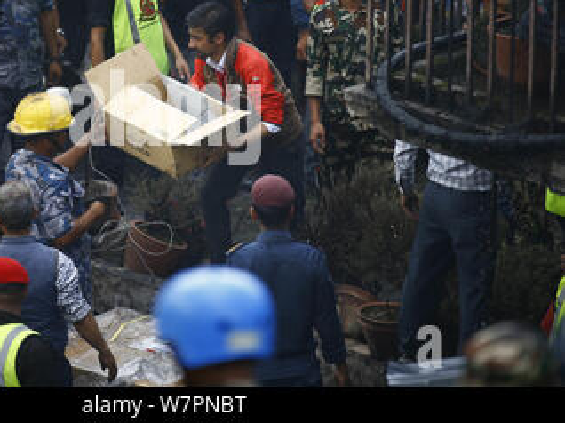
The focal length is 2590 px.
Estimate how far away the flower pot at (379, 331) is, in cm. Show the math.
Edges: (379, 301), (379, 360)
True size ≈ 33.2 cm
Apparent size = 360 - 301 = 59 px
Depth = focal length · true size / apparent size = 2590 · 33.2 / 59 = 1457.4 cm
